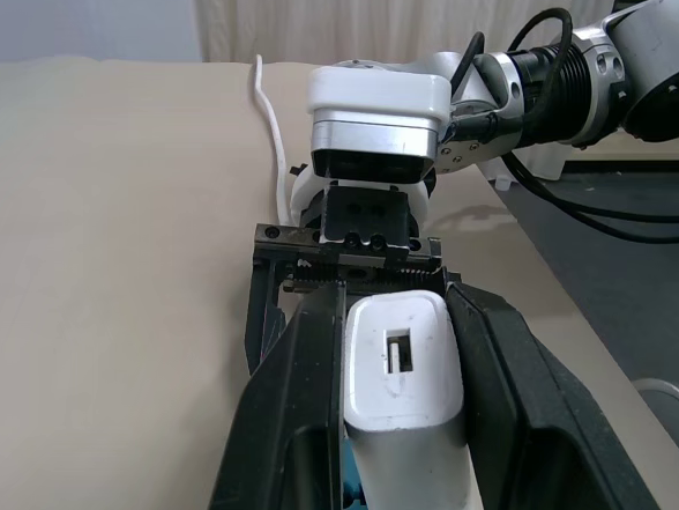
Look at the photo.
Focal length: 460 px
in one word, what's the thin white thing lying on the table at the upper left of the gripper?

cable

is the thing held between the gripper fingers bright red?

no, it's white

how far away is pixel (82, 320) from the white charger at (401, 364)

Close to 20.3cm.

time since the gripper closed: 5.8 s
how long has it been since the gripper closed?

it's been 5.8 seconds since the gripper closed.

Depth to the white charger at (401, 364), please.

I'd estimate 8.4cm.

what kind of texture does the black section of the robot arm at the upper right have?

ridged, with parallel grooves

